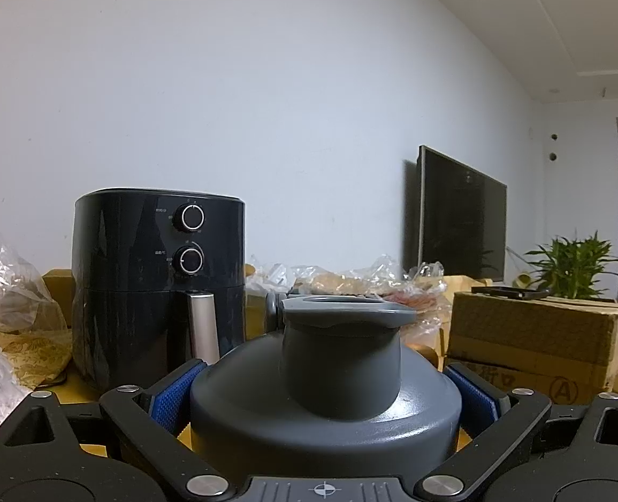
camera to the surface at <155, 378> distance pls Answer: 471 mm
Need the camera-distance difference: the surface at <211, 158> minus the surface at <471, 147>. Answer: -964 mm
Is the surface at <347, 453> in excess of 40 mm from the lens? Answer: yes
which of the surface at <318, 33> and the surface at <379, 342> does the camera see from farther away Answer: the surface at <318, 33>
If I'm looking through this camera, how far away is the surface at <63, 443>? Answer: 64 mm
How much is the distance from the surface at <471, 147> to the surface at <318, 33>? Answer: 1135 mm
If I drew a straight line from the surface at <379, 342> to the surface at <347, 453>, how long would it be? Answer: 27 mm
